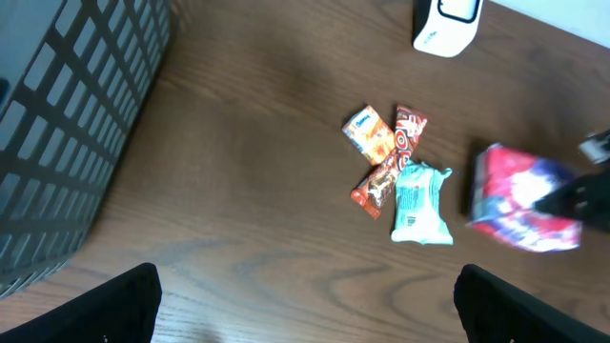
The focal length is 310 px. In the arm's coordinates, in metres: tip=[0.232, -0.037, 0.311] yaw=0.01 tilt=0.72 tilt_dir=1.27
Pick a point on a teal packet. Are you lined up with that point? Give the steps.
Teal packet: at (420, 227)
Going straight down, the gripper lands at: (239, 250)
Error right in the picture ~ 0.243 m
Error up in the picture ~ 0.034 m
Picture right, in the arm's axes = (cos(yaw), sin(yaw)) = (cos(0.01), sin(0.01)) = (1.000, 0.010)
Picture up, in the arm's axes = (-sin(yaw), cos(yaw)) = (-0.010, 1.000)
Move = error right * picture right + error up * picture up = 0.243 * (1.000, 0.010) + 0.034 * (-0.010, 1.000) = (0.243, 0.036) m
New position = tip + move = (0.232, -0.037) + (0.243, 0.036) = (0.475, -0.001) m
Distance to move = sqrt(0.243**2 + 0.036**2) = 0.246 m
Lined up (within 0.02 m)? 0.246 >= 0.02, so no
